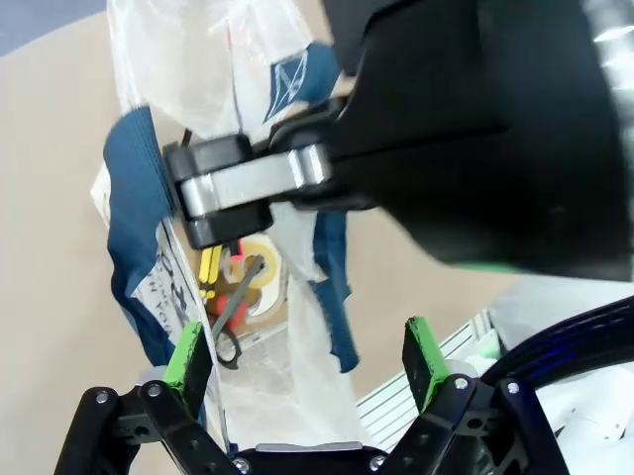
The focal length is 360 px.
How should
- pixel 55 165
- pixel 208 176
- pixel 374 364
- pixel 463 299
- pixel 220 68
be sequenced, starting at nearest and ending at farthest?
pixel 208 176, pixel 55 165, pixel 220 68, pixel 374 364, pixel 463 299

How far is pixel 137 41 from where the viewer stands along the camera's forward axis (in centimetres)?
32.9

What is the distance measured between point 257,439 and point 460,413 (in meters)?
0.384

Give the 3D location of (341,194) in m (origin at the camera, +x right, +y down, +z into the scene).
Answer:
(0.006, -0.011, 0.084)

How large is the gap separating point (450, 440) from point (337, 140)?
0.077 m

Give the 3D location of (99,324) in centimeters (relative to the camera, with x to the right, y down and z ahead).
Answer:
(-23.4, 8.8, 33.2)

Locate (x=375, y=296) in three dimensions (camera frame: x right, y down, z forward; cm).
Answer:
(7.7, 7.0, 45.6)

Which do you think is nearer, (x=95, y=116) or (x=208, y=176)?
(x=208, y=176)

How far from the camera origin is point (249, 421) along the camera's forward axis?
0.390 m

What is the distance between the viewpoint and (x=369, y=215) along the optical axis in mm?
450

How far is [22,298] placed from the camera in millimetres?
296

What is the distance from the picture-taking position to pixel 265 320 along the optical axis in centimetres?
39.9

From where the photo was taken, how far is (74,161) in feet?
1.043

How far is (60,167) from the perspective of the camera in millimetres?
312

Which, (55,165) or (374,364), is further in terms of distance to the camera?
(374,364)

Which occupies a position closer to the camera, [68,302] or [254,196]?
[254,196]

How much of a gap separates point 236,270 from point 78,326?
19.0 cm

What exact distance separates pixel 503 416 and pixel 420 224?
6.3 cm

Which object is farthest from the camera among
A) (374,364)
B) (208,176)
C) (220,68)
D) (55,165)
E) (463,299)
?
(463,299)

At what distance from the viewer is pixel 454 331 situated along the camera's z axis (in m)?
0.511

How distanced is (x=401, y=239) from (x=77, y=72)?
458mm

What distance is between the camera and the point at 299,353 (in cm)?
41.2

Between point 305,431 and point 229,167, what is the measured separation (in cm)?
42.5
